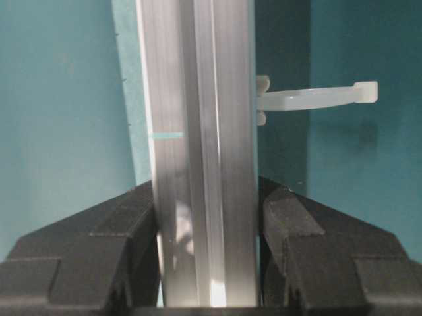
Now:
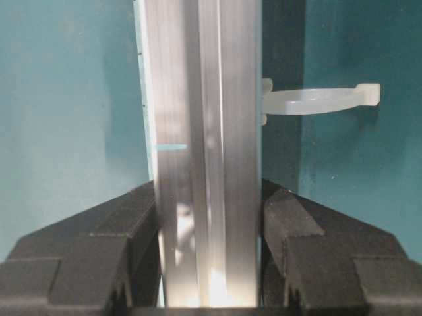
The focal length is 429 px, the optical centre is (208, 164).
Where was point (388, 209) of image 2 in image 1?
[361, 196]
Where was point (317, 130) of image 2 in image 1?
[291, 124]
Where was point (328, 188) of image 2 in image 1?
[303, 178]
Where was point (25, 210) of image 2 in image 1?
[23, 204]
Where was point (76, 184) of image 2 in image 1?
[70, 178]
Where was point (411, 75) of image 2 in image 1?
[375, 71]
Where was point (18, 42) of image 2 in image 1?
[14, 48]
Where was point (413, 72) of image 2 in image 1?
[377, 68]
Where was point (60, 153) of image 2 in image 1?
[55, 150]
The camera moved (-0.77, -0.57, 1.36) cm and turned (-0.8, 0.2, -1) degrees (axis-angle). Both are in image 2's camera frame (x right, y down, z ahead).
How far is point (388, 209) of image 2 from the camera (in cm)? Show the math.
In image 1: (361, 196)
Lens distortion: small
Corrected for the turn = (361, 196) rotated by (0.8, -0.2, 1) degrees = (359, 193)
Disparity in x = 359 − 388 = -29 px
Pixels from centre = 359 − 208 = 151 px
Depth = (focal length × move right − pixels from centre × move ahead) / disparity = (429 × (-0.77) − 151 × 1.36) / (-29) = (-330.33 − 205.36) / (-29) = -535.69 / (-29) = 18.5 cm
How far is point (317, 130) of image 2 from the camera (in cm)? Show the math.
In image 1: (291, 124)
Lens distortion: small
Corrected for the turn = (291, 124) rotated by (0.8, -0.2, 1) degrees = (290, 119)
Disparity in x = 290 − 317 = -27 px
Pixels from centre = 290 − 208 = 82 px
Depth = (focal length × move right − pixels from centre × move ahead) / disparity = (429 × (-0.77) − 82 × 1.36) / (-27) = (-330.33 − 111.52) / (-27) = -441.85 / (-27) = 16.4 cm
